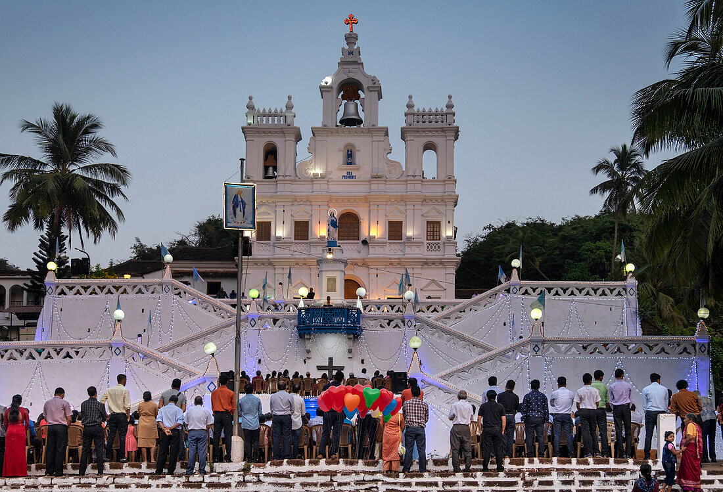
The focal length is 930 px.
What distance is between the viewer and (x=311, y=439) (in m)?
17.9

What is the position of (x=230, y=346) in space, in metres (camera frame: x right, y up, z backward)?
(-4.28, -3.28, -30.33)

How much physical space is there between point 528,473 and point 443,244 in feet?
85.7

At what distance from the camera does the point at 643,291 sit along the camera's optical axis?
37.4 meters

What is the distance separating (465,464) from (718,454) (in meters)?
8.73

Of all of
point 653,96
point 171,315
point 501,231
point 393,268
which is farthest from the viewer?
point 501,231

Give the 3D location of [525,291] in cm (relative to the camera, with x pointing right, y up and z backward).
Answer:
(578, -162, -3275)

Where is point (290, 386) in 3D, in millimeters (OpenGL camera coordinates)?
(-1629, -3243, -21422)

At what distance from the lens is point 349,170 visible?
141 ft

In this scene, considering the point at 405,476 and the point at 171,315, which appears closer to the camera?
the point at 405,476

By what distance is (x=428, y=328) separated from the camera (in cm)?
3072

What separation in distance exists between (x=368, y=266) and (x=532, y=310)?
51.6 ft

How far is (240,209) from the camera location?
19.7 metres

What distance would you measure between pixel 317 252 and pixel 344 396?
24.9 metres

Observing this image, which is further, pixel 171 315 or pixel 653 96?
pixel 171 315

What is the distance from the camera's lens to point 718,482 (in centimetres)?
1544

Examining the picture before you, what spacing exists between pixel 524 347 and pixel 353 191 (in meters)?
17.5

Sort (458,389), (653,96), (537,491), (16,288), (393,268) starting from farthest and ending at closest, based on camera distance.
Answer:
(16,288)
(393,268)
(458,389)
(653,96)
(537,491)

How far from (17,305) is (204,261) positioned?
1135cm

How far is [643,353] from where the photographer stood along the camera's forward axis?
26141 millimetres

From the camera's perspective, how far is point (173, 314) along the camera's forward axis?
32.9 meters

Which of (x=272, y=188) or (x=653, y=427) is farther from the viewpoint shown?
(x=272, y=188)

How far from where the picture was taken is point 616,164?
49.0 meters
